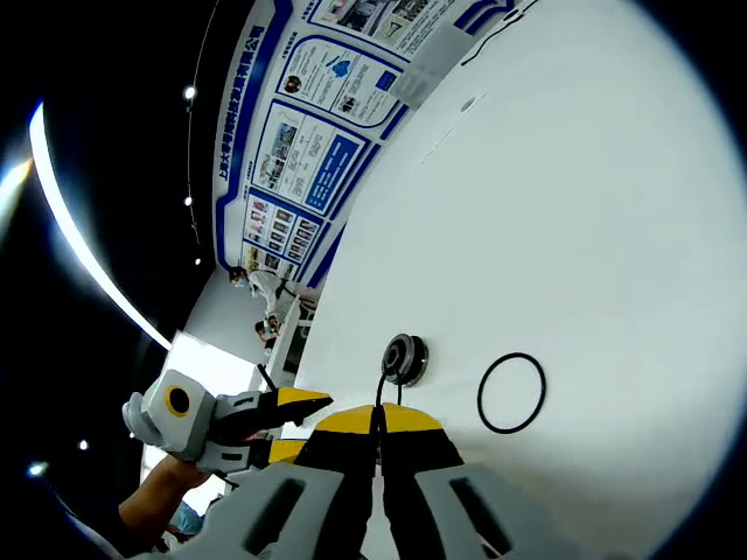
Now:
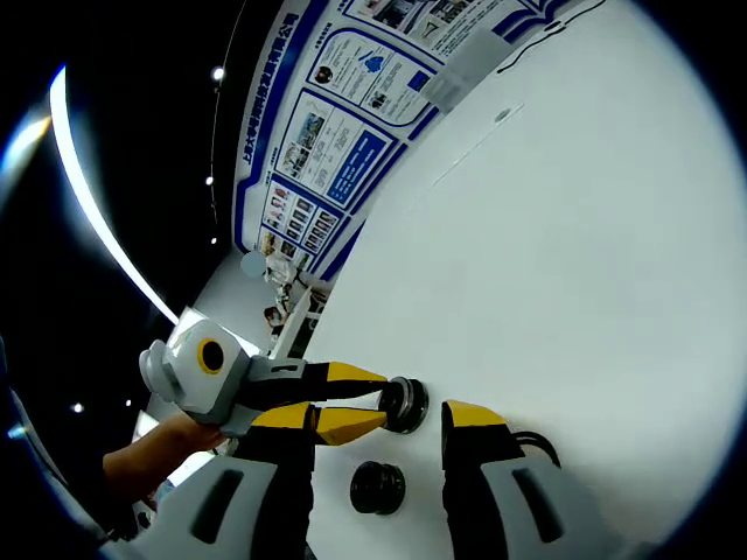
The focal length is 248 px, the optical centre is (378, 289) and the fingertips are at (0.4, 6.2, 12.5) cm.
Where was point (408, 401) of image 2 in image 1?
[410, 354]
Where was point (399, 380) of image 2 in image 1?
[401, 337]
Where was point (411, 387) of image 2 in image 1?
[412, 342]
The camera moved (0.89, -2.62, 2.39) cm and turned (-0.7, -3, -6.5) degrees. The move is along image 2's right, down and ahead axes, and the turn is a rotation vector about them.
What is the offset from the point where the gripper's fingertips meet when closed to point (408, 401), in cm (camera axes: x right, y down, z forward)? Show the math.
In image 1: (410, 354)
Lens distortion: too large to triangulate
Depth ≈ 15.4 cm
Right of the camera ≈ 2.0 cm
Down from the camera ≈ 7.6 cm
From the fingertips = (right, down, depth) - fingertips = (2.0, 7.6, 15.4) - (0.4, 6.2, 12.5) = (1.6, 1.4, 2.9) cm
Would the fingertips close on that exact spot? no
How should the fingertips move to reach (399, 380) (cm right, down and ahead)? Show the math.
In image 1: (401, 337)
Lens distortion: too large to triangulate
Depth ≈ 17.2 cm
Right of the camera ≈ 1.6 cm
Down from the camera ≈ 6.7 cm
From the fingertips = (right, down, depth) - fingertips = (1.6, 6.7, 17.2) - (0.4, 6.2, 12.5) = (1.2, 0.5, 4.7) cm
Would the fingertips close on that exact spot? no
